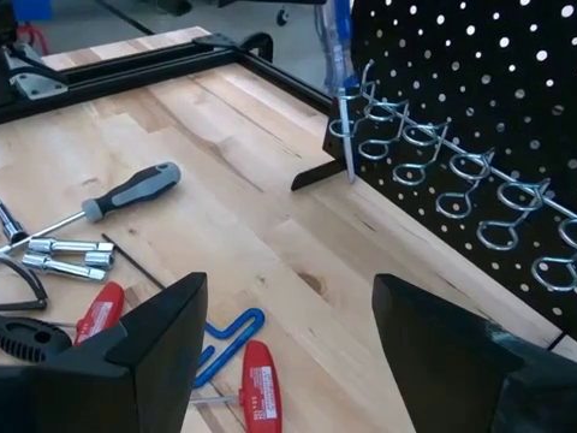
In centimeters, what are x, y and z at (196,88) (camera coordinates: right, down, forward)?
(-14.1, -19.5, 58.3)

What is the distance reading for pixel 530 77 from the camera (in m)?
0.267

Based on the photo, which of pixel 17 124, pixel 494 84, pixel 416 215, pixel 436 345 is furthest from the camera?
pixel 17 124

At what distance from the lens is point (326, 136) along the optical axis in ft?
1.452

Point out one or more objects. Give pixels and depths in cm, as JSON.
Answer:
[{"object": "grey-handled screwdriver", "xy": [116, 194], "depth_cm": 36.5}]

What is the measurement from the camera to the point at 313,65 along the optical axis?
2708 millimetres

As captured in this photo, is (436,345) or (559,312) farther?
(559,312)

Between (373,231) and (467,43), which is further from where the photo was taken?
(373,231)

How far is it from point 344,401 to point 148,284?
0.582ft

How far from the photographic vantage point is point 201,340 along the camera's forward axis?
0.313ft

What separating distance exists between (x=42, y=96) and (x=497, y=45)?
508mm

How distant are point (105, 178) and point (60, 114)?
16.2cm

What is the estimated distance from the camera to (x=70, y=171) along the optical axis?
0.412 m

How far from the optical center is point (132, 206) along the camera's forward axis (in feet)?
1.258

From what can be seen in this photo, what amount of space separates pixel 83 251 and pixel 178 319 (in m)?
0.294

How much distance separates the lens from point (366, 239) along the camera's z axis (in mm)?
385

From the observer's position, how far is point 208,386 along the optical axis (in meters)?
0.263

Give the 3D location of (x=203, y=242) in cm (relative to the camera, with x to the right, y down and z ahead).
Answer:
(-8.0, 2.4, 36.0)
